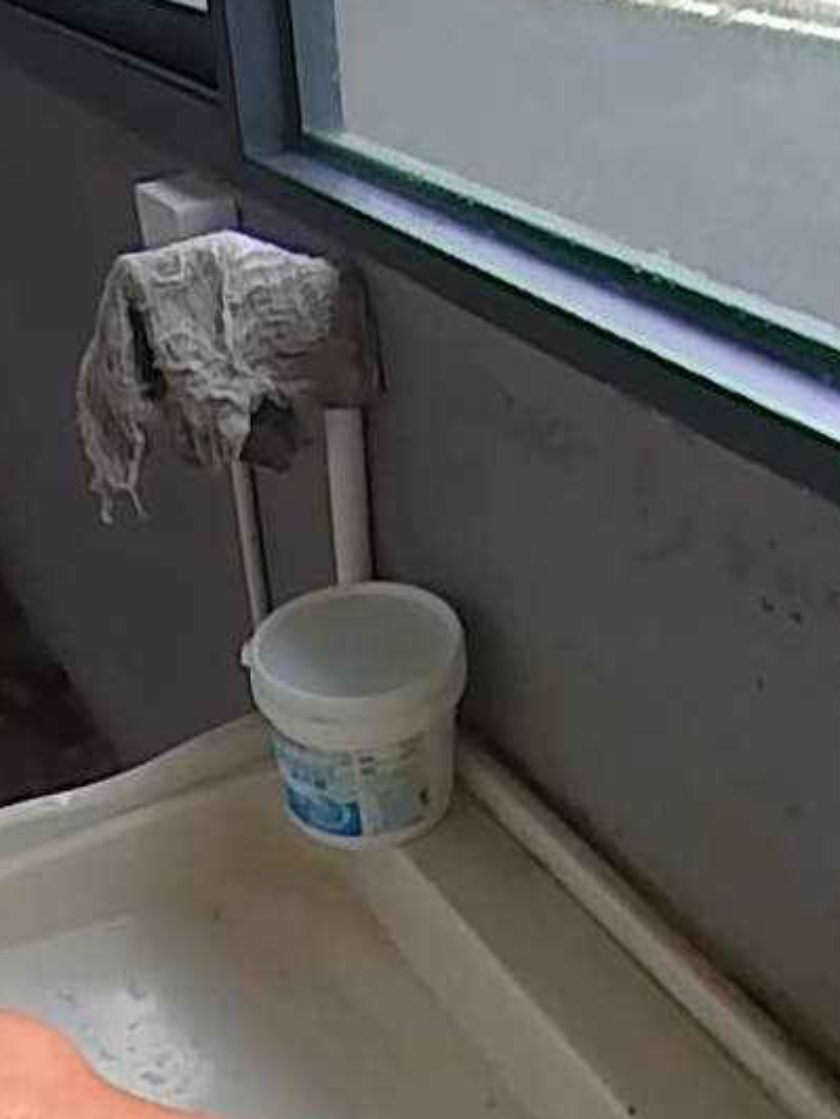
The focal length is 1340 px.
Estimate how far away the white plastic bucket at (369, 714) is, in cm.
82.4
